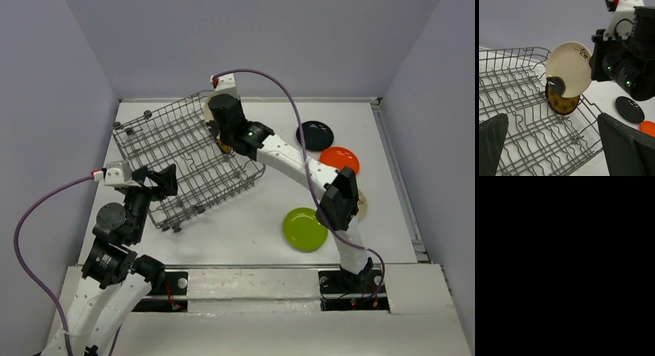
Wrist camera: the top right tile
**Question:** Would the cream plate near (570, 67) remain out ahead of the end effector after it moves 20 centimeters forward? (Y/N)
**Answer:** Y.

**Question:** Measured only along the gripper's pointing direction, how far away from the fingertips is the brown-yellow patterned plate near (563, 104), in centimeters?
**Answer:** 24.7 centimeters.

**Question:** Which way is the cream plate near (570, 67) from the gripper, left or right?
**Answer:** Right.

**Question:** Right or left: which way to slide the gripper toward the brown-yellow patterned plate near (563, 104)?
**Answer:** Right.

